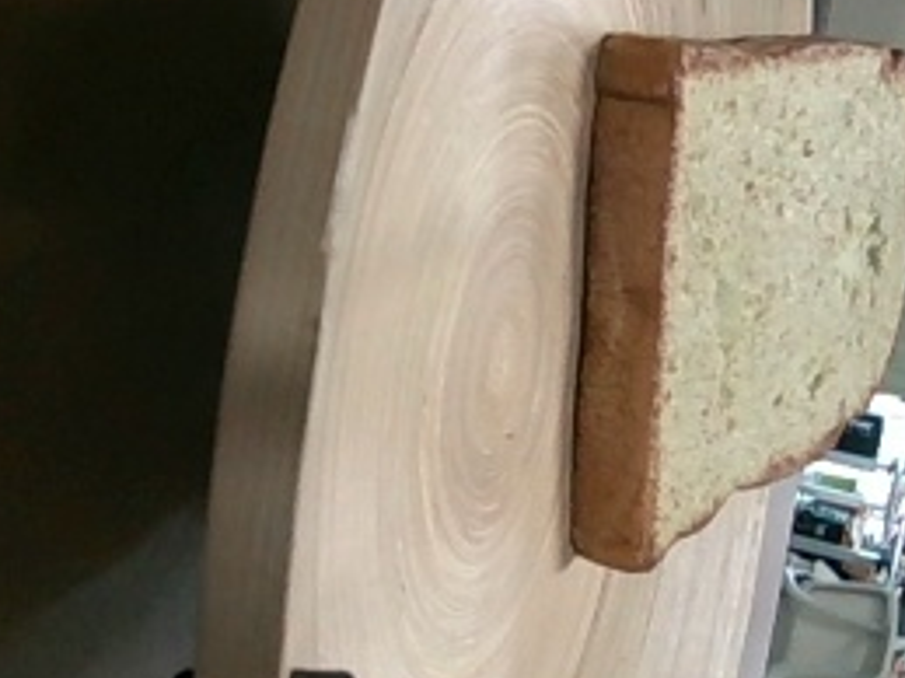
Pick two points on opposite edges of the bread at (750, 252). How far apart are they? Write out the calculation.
Physical size ≈ 10.1 cm
Edges: (736, 491), (763, 41)
Apparent size = √((763 − 736)² + (491 − 41)²) = 451 px
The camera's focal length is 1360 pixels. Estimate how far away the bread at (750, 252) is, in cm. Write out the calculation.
Depth = focal length × physical size ÷ apparent size = 1360 × 10.1 ÷ 451 = 30.5 cm
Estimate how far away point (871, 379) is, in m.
0.35
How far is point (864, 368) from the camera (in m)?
0.34
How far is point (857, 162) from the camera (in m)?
0.32
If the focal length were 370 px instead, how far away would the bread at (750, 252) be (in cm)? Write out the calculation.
Depth = focal length × physical size ÷ apparent size = 370 × 10.1 ÷ 451 = 8.3 cm
